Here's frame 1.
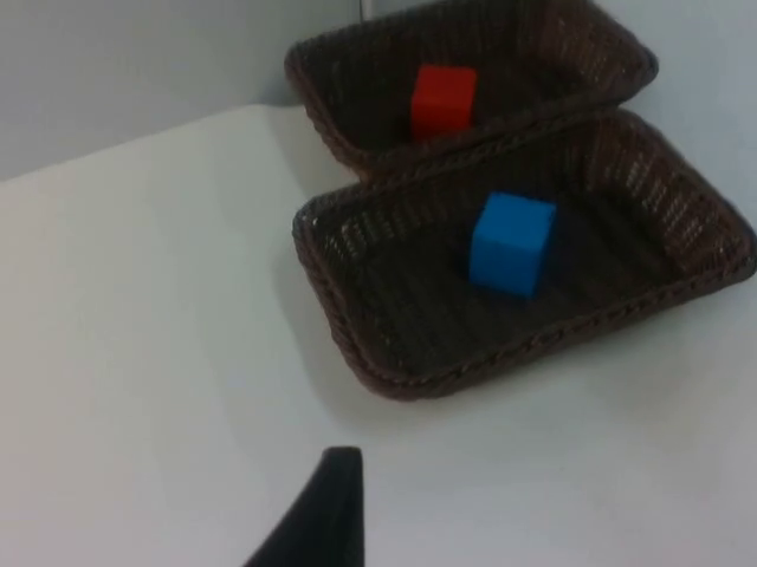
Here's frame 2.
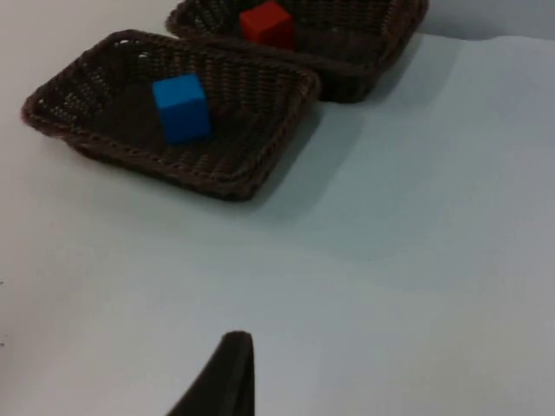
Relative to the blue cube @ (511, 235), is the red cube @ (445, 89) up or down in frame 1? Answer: Up
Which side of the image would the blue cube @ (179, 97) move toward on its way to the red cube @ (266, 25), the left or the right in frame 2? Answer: Right
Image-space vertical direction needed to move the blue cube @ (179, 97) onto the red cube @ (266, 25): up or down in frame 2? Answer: Up
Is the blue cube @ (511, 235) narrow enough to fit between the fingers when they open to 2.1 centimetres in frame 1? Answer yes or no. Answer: No
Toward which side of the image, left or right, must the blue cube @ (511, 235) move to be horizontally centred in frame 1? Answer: Left
